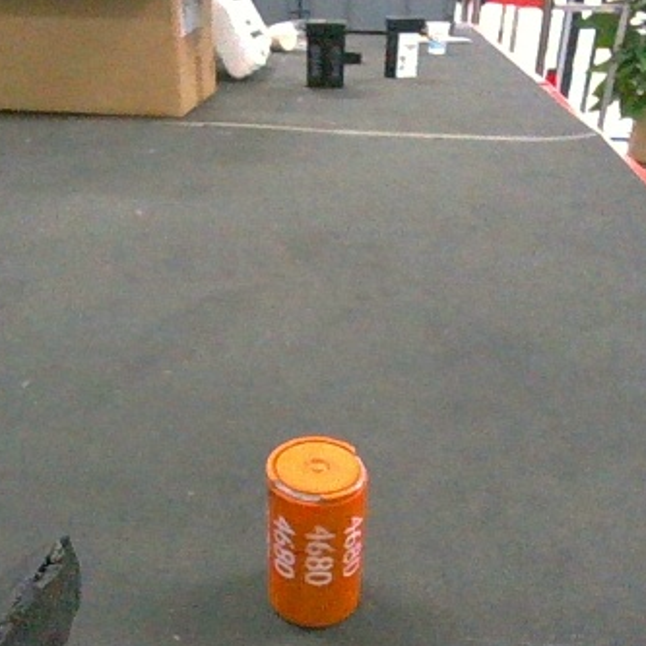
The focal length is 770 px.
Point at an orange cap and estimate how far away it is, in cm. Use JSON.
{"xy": [315, 532], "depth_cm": 33.7}
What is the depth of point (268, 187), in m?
1.033
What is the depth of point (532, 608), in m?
0.380
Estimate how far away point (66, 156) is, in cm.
115.3
